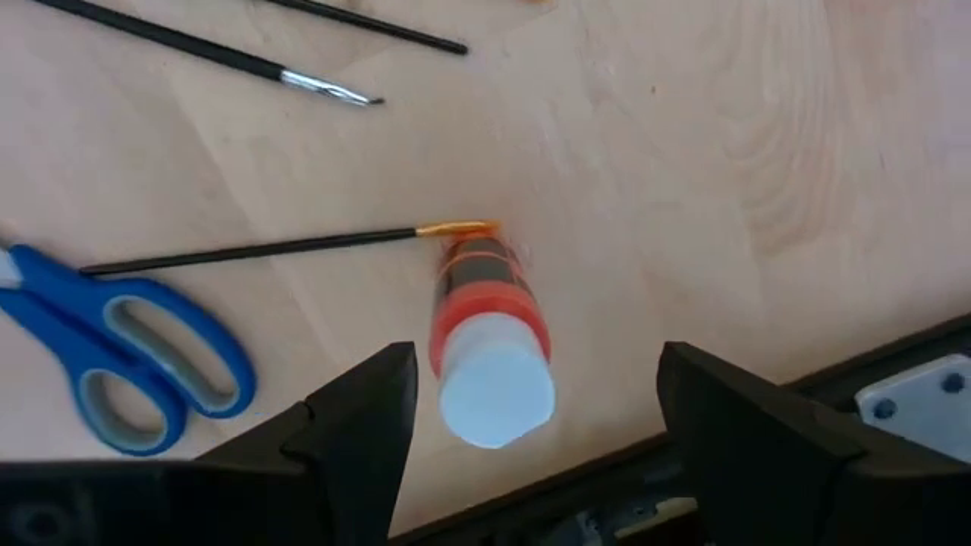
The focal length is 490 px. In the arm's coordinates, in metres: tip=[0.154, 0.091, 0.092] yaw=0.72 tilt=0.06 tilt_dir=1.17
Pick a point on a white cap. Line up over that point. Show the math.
White cap: at (495, 352)
Spot straight below the gripper: (529, 346)
Gap right in the image ≈ -0.009 m
Gap up in the image ≈ 0.001 m
Image right, in the arm's axes = (cos(yaw), sin(yaw)) = (cos(0.72), sin(0.72)) = (0.752, 0.659)
Image up, in the arm's axes = (-sin(yaw), cos(yaw)) = (-0.659, 0.752)
Move = gap right × image right + gap up × image up = -0.009 × (0.752, 0.659) + 0.001 × (-0.659, 0.752) = (-0.007, -0.005) m
Goal = tip + move = (0.154, 0.091) + (-0.007, -0.005) = (0.147, 0.086) m
Distance to move = √((-0.007)² + (-0.005)²) = 0.009 m
Lined up to begin with (within 0.02 m)? 0.009 < 0.02, so yes
